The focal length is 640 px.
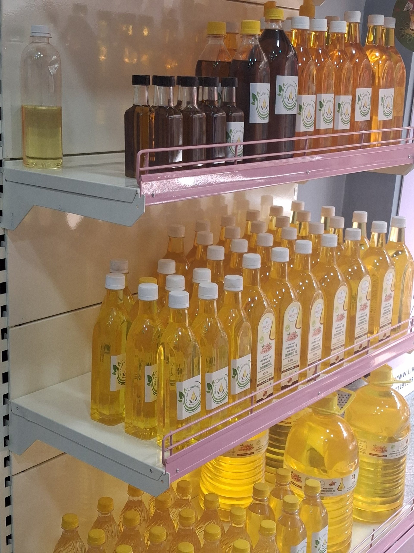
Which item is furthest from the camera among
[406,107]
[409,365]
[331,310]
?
[409,365]

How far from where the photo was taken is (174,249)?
4.88 ft

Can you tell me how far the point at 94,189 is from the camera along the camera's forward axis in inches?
41.7

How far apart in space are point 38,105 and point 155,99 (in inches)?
8.9

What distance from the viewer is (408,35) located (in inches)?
74.8

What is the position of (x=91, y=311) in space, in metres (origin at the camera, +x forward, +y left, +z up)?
(1.43, 0.26, -0.08)

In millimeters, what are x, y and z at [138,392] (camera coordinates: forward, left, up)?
(1186, 128, -216)

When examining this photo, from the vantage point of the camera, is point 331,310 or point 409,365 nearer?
point 331,310

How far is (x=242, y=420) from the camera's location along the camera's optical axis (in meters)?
1.23

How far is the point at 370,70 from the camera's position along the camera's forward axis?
5.11ft

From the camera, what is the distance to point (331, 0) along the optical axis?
2305mm

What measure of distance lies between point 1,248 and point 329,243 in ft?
2.47

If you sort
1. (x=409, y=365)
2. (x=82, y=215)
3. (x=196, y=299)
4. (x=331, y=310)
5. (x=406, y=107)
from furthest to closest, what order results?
(x=409, y=365), (x=406, y=107), (x=331, y=310), (x=196, y=299), (x=82, y=215)

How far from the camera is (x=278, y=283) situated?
1.41 m

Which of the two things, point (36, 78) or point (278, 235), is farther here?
point (278, 235)

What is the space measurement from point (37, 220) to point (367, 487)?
4.17 ft

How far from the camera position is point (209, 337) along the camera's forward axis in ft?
3.88

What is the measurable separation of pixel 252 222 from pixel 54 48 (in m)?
0.64

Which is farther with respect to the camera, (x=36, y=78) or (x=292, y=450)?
(x=292, y=450)

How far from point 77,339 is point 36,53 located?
0.60m

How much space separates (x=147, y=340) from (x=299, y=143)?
1.91 feet

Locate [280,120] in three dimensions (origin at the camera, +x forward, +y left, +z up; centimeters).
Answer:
(131, -15, 32)

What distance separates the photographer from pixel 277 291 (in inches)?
55.6
